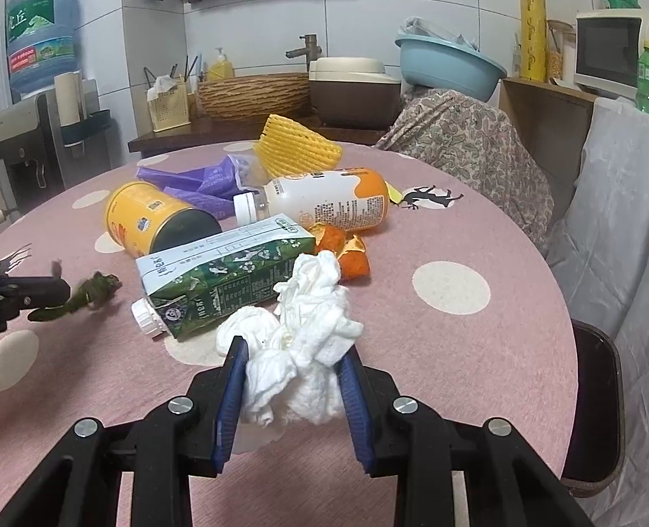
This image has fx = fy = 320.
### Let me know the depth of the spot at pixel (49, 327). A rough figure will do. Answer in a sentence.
The picture puts the spot at pixel (49, 327) at a depth of 8 inches.

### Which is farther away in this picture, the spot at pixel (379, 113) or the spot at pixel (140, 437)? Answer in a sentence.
Of the spot at pixel (379, 113) and the spot at pixel (140, 437), the one sitting further away is the spot at pixel (379, 113).

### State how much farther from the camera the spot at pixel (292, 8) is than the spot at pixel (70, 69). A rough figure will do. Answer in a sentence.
The additional distance from the camera to the spot at pixel (292, 8), beyond the spot at pixel (70, 69), is 10 inches.

